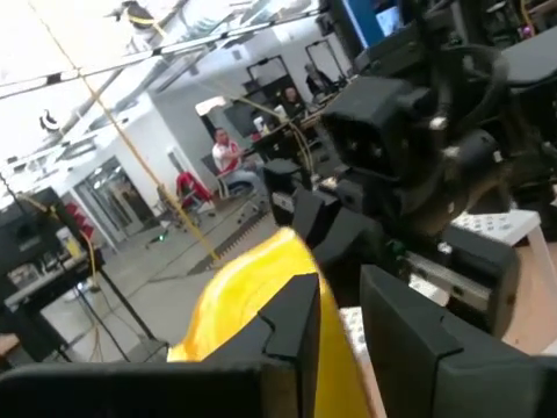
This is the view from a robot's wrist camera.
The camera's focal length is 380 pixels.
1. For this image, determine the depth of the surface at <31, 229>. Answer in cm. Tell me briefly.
From the lens, the surface at <31, 229> is about 240.0 centimeters away.
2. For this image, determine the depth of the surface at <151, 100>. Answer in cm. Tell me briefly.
From the lens, the surface at <151, 100> is about 499.2 centimeters away.
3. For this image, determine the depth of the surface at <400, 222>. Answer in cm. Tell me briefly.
From the lens, the surface at <400, 222> is about 19.7 centimeters away.
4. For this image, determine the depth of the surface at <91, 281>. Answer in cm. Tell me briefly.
From the lens, the surface at <91, 281> is about 255.9 centimeters away.
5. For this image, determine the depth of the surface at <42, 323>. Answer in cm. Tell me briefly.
From the lens, the surface at <42, 323> is about 246.2 centimeters away.
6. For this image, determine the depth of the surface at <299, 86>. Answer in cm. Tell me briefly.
From the lens, the surface at <299, 86> is about 495.6 centimeters away.
